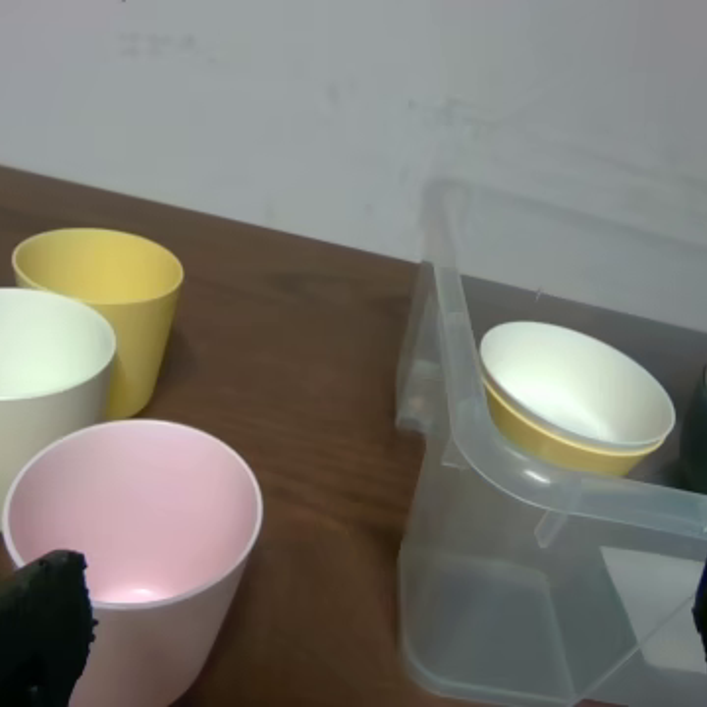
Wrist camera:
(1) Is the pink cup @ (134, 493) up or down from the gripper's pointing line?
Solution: down
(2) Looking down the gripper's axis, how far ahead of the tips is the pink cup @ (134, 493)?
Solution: 4.7 inches
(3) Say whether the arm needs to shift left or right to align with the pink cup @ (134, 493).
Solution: left
